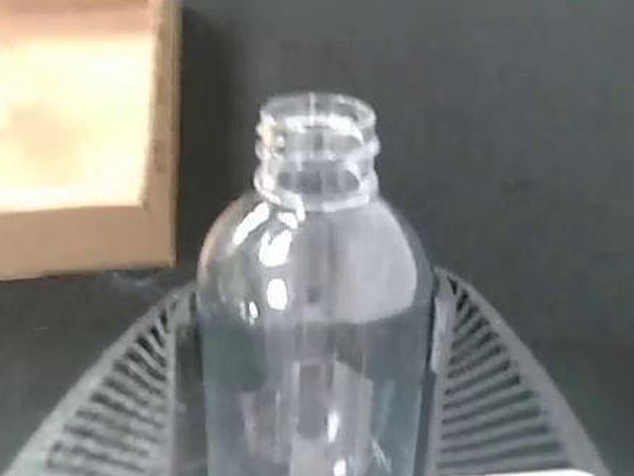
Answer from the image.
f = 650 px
Question: In three-dimensional space, how far apart are the open bottle @ (314, 186) and the spot at pixel (103, 283)? In mm, please. Roughly is fine.
Answer: Roughly 169 millimetres.

Question: Taking 600 millimetres as the threshold, is the spot at pixel (541, 267) beyond it from the camera? True or false?
Answer: False.

Question: Report the depth value at the open bottle @ (314, 186). In mm, please. Roughly is fine.
Answer: Roughly 105 millimetres.

Question: How much distance separates the camera from the spot at pixel (159, 406)? In mm, please. Roughly is fine.
Answer: Roughly 94 millimetres.

Question: Give me the range from the camera to the spot at pixel (543, 52). In mm, please. Roughly is fine.
Answer: Roughly 296 millimetres.

Question: Is the spot at pixel (205, 48) less than 600 millimetres out from the lens? True or false?
Answer: True.

Question: Find the distance between the spot at pixel (103, 283) and the camera. In mm, please. Roughly is fine.
Answer: Roughly 251 millimetres.

Question: Give me the depth of the spot at pixel (5, 235). In mm, please. Roughly is fine.
Answer: Roughly 229 millimetres.

